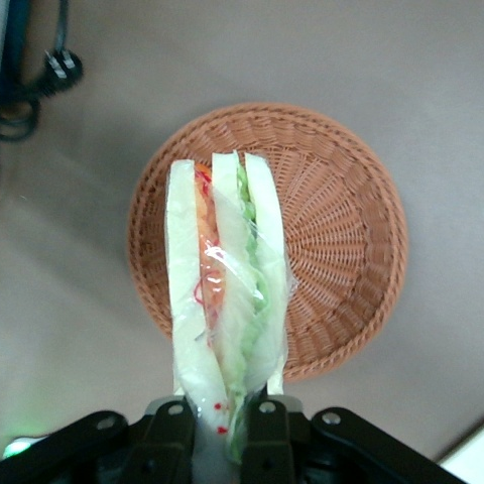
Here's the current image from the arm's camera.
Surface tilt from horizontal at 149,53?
0 deg

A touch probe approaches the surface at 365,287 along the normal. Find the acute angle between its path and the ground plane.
32 deg

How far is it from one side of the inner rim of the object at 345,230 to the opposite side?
27 cm

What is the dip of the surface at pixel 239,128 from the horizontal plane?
49 deg

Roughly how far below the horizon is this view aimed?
74 deg

